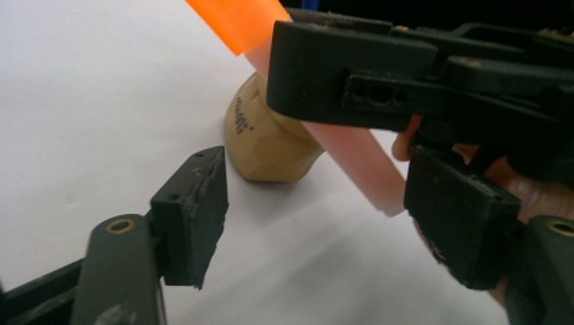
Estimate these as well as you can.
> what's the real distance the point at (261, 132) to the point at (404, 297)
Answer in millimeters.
About 170 millimeters, straight-line.
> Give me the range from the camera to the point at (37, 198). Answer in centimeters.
14.2 centimeters from the camera.
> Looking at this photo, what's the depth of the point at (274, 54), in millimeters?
Its depth is about 64 millimeters.
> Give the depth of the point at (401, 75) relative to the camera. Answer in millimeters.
Estimated at 62 millimeters.
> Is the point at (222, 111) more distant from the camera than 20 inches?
no
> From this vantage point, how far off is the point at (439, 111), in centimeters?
Estimated at 6.3 centimeters.
